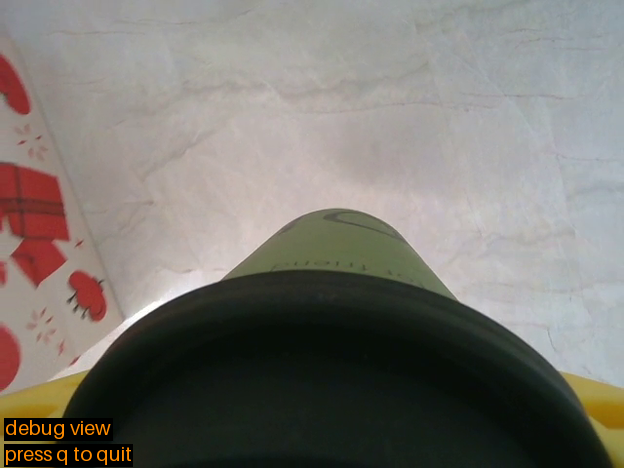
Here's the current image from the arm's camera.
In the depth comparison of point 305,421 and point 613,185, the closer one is point 305,421.
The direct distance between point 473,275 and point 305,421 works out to 224 millimetres.
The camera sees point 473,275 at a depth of 251 millimetres.
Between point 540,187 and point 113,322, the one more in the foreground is point 540,187.
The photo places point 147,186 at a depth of 266 millimetres.
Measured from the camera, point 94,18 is 248 millimetres away.
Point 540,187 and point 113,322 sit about 305 millimetres from each other.
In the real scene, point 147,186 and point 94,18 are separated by 113 millimetres, point to point.
